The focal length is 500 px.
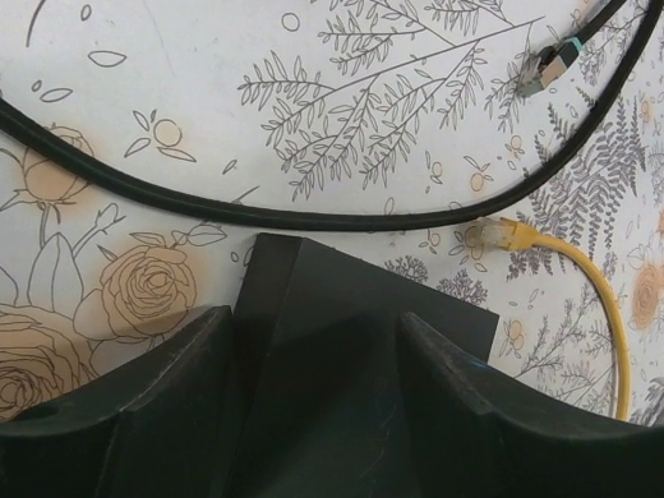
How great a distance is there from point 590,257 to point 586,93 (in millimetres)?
91

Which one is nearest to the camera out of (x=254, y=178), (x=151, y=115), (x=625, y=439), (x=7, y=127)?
(x=625, y=439)

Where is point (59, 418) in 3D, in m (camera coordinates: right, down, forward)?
(-0.039, 0.024, 0.069)

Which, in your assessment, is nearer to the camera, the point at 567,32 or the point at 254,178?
the point at 254,178

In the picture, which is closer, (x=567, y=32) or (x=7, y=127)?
(x=7, y=127)

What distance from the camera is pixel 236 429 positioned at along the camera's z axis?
0.455 feet

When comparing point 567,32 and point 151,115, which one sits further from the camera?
point 567,32

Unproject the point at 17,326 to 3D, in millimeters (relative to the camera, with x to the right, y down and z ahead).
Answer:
(-77, 19, 119)

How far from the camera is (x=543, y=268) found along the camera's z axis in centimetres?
26.0

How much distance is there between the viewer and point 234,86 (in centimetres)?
14.9

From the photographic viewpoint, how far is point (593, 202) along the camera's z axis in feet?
0.940

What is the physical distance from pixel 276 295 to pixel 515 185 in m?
0.148

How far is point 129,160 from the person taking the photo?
0.132 metres

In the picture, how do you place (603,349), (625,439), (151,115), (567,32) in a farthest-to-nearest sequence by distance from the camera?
(603,349), (567,32), (151,115), (625,439)

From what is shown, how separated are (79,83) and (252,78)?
49 mm

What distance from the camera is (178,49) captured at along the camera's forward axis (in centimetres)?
13.8

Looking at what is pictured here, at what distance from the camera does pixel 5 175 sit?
0.116 m

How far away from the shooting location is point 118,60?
5.07 inches

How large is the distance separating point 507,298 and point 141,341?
0.569ft

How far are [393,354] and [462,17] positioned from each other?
140 millimetres

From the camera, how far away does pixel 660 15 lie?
0.318 meters

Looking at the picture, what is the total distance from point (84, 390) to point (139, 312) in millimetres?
54

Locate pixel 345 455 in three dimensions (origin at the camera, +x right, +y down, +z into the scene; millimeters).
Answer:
(4, 65, 157)
